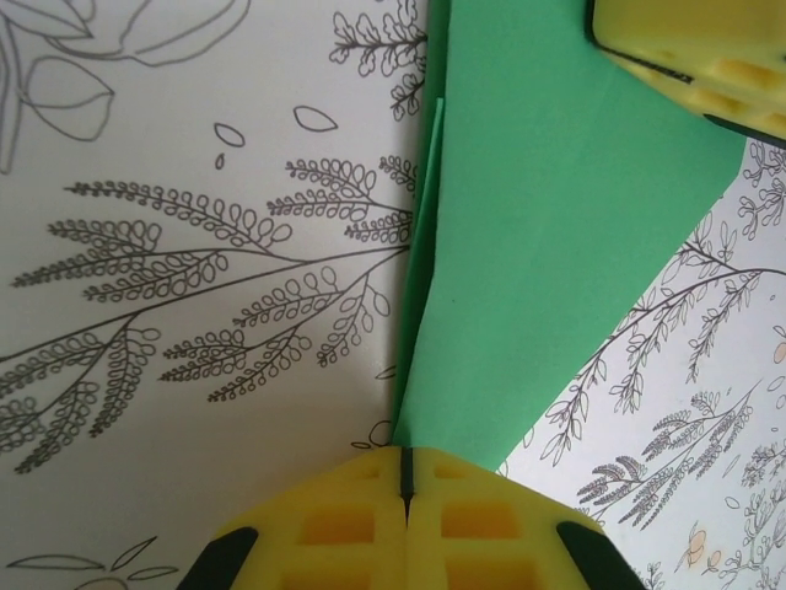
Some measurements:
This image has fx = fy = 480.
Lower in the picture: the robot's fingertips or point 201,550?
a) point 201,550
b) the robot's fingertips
a
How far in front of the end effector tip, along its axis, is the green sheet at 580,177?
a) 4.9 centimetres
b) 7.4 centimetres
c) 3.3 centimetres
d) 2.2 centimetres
c
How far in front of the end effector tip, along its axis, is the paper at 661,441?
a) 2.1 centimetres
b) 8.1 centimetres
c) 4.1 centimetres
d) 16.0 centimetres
c
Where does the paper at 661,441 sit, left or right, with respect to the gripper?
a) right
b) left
a
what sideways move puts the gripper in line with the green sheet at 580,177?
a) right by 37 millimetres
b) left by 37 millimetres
a
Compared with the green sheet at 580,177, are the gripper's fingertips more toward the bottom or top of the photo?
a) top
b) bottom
b
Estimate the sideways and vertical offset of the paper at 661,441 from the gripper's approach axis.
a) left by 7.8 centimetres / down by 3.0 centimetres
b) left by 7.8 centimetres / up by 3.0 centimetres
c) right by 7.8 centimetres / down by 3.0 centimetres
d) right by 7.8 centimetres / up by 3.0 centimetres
c
